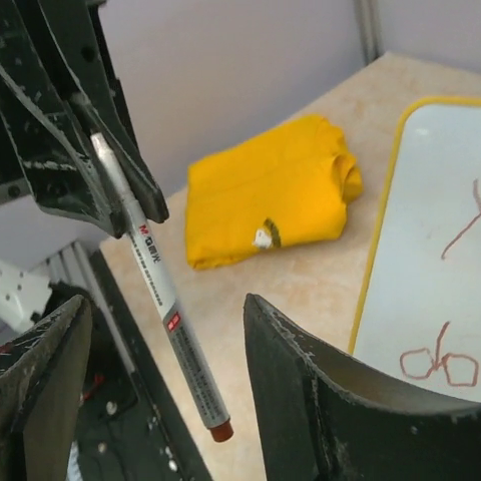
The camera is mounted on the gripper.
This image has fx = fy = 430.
<question>Which way is the whiteboard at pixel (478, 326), left or right of the gripper jaws? Format: JSON</question>
<answer>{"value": "right"}</answer>
<question>Say whether the arm needs to shift left or right to align with the red-brown marker cap. Format: JSON</question>
<answer>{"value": "right"}</answer>
<question>Along the gripper's pointing direction, would the whiteboard lie beyond a 0.21 m advance? Format: JSON</question>
<answer>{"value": false}</answer>
